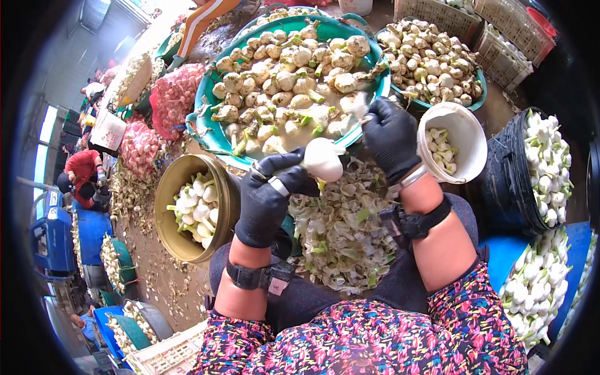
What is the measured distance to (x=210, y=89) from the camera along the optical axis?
494 mm

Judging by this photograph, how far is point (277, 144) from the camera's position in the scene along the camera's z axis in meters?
0.442

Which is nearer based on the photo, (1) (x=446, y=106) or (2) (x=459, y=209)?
(2) (x=459, y=209)

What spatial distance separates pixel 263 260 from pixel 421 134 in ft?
1.677

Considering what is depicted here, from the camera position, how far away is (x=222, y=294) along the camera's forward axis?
0.247 m

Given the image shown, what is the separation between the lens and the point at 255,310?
25.5 centimetres

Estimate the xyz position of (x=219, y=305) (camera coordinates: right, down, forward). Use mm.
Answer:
(-144, 191, 239)

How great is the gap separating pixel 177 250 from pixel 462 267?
67.9 centimetres

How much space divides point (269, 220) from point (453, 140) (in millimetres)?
762

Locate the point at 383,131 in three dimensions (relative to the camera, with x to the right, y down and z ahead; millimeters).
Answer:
(89, -66, 215)

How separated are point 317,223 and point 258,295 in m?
0.360

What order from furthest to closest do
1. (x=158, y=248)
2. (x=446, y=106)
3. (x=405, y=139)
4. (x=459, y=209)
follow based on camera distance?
(x=158, y=248) → (x=446, y=106) → (x=459, y=209) → (x=405, y=139)

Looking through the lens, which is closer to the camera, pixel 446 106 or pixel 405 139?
pixel 405 139

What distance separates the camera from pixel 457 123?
1.722 ft

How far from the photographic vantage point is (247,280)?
0.242 meters

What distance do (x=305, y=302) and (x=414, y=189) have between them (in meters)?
0.320

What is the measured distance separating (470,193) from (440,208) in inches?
22.23

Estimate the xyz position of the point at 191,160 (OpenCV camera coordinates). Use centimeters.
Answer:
(-39.2, -8.6, 54.3)

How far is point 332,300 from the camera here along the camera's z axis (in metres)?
0.392

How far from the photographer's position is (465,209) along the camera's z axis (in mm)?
249

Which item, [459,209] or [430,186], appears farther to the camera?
[459,209]

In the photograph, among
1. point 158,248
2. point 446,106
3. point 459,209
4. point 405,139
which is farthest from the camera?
point 158,248

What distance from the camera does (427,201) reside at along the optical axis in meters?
0.201
